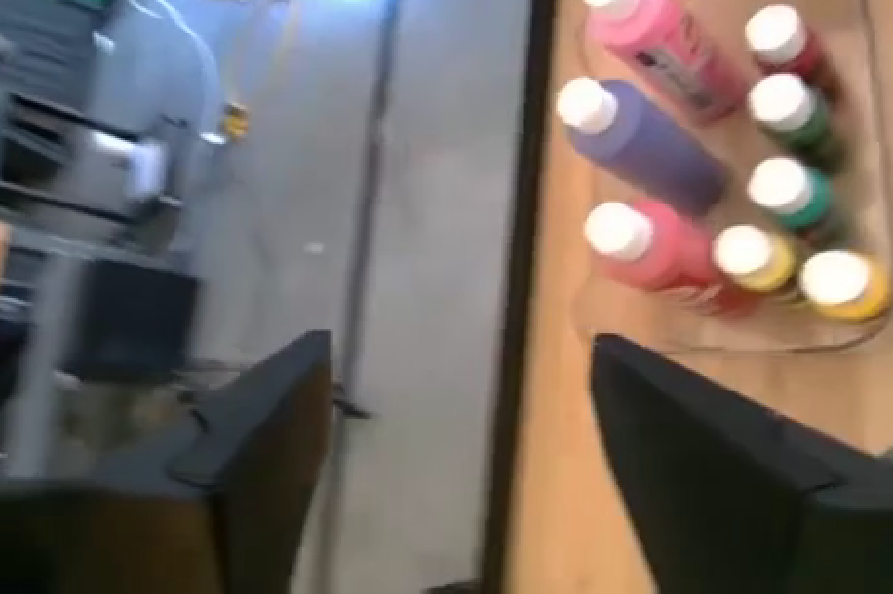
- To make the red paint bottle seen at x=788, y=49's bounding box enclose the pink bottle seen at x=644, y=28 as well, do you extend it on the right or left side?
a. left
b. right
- a.
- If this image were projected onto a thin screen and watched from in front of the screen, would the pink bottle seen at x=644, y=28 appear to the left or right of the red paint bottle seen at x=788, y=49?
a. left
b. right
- a.
